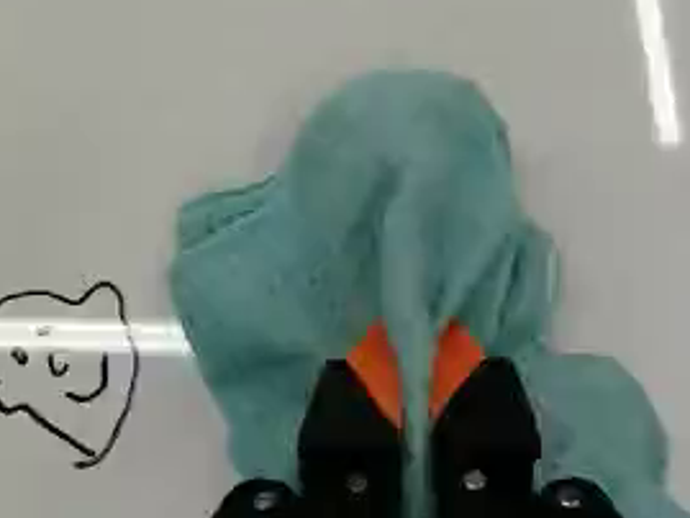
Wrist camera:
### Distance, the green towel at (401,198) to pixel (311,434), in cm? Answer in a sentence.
Taking depth into account, the green towel at (401,198) and pixel (311,434) are 6.5cm apart.

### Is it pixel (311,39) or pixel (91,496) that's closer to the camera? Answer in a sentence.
Of pixel (311,39) and pixel (91,496), the shallower in depth is pixel (91,496).

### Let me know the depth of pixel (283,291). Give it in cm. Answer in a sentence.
The depth of pixel (283,291) is 18.4cm.

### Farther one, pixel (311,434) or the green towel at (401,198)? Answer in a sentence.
Seen from the camera, of pixel (311,434) and the green towel at (401,198) the further one is the green towel at (401,198).

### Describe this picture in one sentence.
A black gripper with orange-tipped fingers is pinching a crumpled teal cloth against a pale, shiny surface that has a simple face drawn on it in black.

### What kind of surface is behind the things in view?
It is a smooth, glossy, pale surface that looks like a whiteboard.

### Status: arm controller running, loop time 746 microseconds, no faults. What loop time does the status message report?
746 microseconds

